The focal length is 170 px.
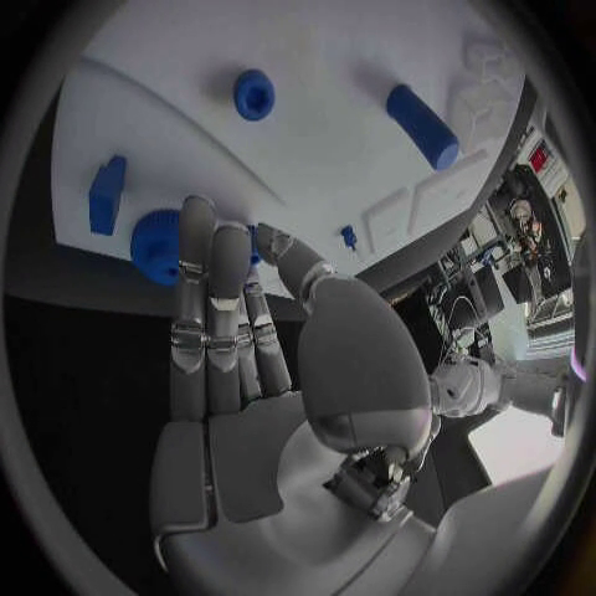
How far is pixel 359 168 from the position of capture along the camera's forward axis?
0.319 ft

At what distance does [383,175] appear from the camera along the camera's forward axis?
0.358 ft

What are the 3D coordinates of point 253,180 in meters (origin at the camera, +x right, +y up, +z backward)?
(-0.024, 0.057, -0.091)

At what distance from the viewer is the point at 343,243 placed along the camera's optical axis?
0.635 feet

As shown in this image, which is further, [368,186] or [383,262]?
[383,262]

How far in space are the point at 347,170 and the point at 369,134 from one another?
26 millimetres

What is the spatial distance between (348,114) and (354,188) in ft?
0.198

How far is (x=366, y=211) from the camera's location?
5.86 inches

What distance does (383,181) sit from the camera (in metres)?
0.116

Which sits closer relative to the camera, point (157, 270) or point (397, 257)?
point (157, 270)

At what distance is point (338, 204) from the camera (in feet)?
0.427

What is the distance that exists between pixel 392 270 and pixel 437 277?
981 mm

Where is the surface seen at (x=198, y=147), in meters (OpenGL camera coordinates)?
(-0.047, 0.059, -0.062)

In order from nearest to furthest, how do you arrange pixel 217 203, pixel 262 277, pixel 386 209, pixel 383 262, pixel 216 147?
pixel 216 147 < pixel 217 203 < pixel 386 209 < pixel 262 277 < pixel 383 262

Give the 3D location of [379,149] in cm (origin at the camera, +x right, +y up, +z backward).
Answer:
(5.6, 7.7, -8.4)

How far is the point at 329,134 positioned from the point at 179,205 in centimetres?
9.4

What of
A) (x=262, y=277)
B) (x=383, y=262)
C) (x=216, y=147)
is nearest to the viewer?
(x=216, y=147)

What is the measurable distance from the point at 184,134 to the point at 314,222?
11.5cm

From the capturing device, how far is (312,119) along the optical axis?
61 mm

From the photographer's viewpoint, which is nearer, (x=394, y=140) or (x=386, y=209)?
(x=394, y=140)

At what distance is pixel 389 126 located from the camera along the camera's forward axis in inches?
2.64

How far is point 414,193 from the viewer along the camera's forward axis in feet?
0.444

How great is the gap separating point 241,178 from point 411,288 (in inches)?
56.67
